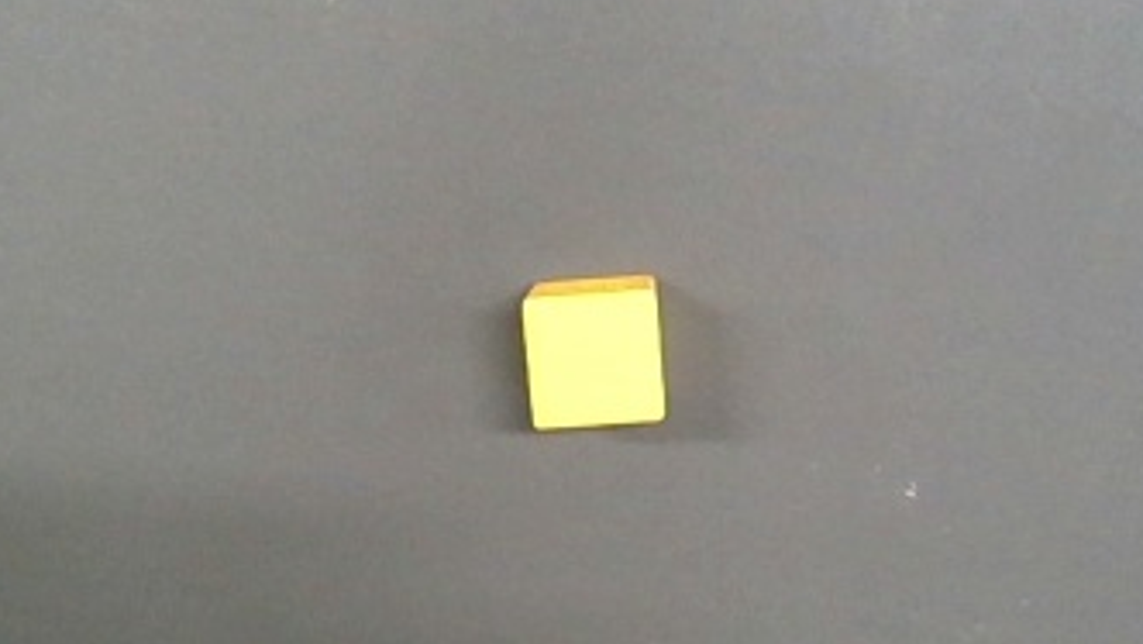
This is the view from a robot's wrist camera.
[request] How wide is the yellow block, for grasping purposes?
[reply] 49 millimeters.
